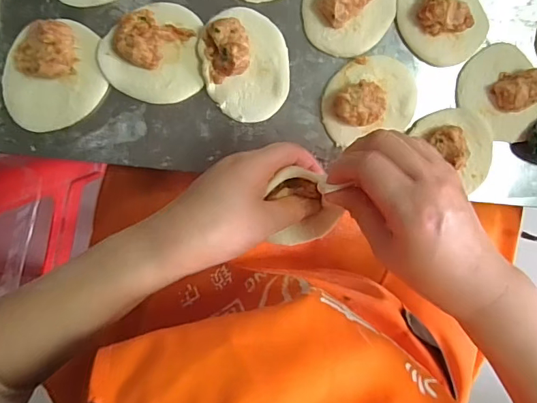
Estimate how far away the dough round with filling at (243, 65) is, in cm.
39.9
